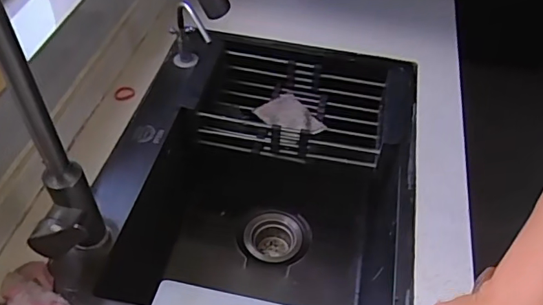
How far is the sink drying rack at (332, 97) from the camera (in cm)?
85.4
